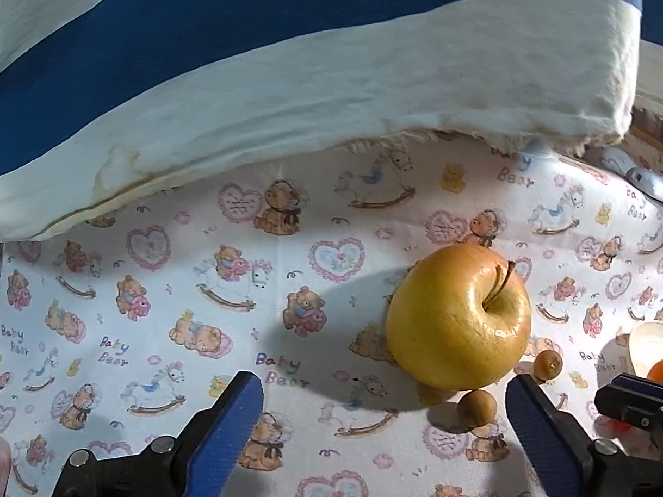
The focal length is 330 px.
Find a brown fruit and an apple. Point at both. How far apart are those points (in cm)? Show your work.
Brown fruit: pixel (475, 410), depth ≈ 17.8 cm
Apple: pixel (460, 311), depth ≈ 16.8 cm
Gap across the image ≈ 6.0 cm
Depth gap = 17.8 − 16.8 = 1.0 cm
Total distance = √(gap across the image² + depth gap²) = √(6.0² + 1.0²) = 6.1 cm
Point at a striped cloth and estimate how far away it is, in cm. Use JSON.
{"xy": [406, 42], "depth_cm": 9.0}
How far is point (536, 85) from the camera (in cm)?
7.6
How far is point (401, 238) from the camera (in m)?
0.22
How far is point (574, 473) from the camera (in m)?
0.06
